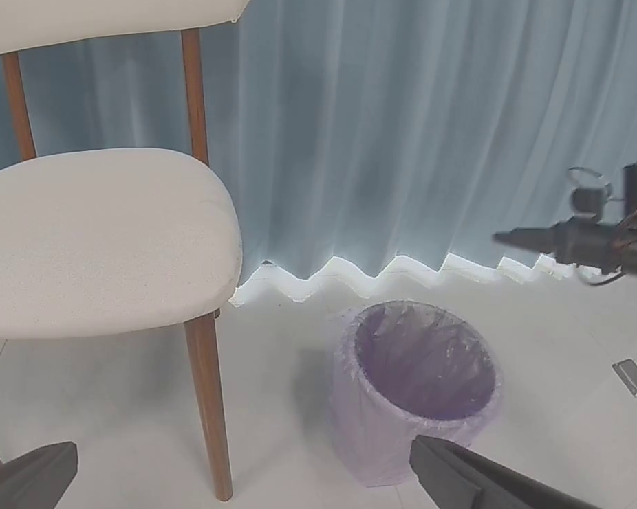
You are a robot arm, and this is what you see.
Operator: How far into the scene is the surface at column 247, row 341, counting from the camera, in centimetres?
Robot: The camera is 83.1 cm from the surface at column 247, row 341.
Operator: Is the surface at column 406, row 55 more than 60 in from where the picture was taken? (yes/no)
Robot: no
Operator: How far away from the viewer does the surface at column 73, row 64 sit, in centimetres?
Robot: I'd say 52.9 cm.
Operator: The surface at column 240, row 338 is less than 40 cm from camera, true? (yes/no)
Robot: no
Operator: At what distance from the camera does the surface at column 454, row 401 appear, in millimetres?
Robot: Somewhere near 578 mm.
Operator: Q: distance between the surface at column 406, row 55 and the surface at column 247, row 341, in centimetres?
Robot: About 74.5 cm, straight-line.
